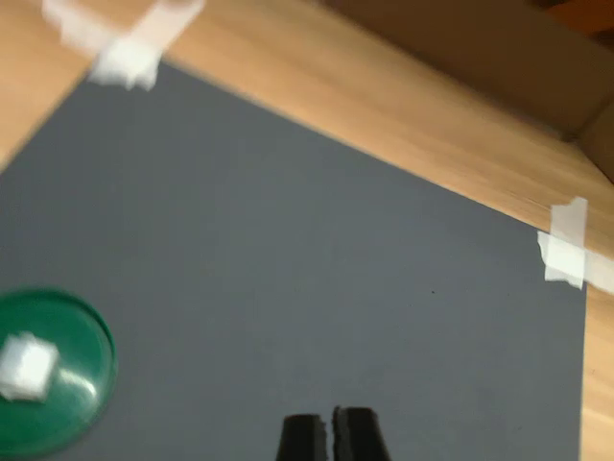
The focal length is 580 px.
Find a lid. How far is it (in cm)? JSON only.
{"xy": [77, 403], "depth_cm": 30.0}
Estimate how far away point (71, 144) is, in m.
0.383
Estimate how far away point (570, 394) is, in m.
0.382
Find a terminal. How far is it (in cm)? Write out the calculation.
Position in the image: (28, 368)
Endpoints: (29, 333), (29, 400)
Span in the image = 400 - 333 = 67 px
Actual span ≈ 3.6 cm
Depth = focal length × actual span / span in the image = 580 × 3.6 / 67 = 31.2 cm
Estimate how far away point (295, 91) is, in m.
0.462
